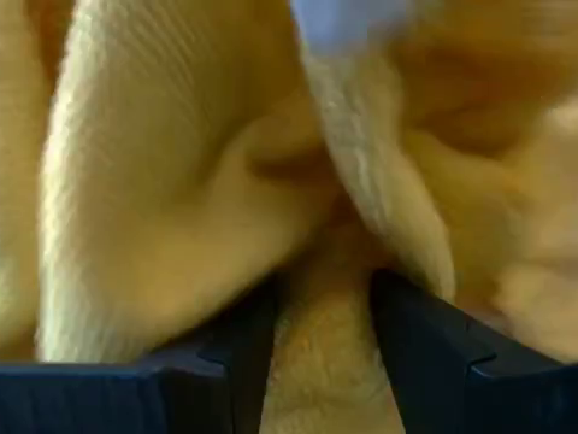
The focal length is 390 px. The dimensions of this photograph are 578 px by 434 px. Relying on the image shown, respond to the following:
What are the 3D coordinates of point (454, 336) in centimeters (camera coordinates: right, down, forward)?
(2.9, 2.1, 6.6)

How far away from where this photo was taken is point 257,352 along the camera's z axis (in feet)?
0.25

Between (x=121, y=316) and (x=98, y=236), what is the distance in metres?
0.01

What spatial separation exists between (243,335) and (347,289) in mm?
45

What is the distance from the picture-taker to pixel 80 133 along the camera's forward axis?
0.07 metres

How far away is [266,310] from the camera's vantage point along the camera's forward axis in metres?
0.09

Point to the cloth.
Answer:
(319, 344)

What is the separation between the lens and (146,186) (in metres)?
0.08

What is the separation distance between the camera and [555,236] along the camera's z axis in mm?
212

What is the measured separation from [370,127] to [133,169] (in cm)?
5.3

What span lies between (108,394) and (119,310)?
36 millimetres

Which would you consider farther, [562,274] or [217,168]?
[562,274]

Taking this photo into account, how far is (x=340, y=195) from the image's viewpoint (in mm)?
106

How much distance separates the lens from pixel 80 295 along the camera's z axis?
6.8cm

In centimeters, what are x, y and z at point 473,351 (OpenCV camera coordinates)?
(3.0, 2.2, 6.2)

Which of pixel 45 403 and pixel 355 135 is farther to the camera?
pixel 355 135

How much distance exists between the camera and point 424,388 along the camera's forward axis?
73 millimetres

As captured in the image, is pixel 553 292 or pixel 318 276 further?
pixel 553 292
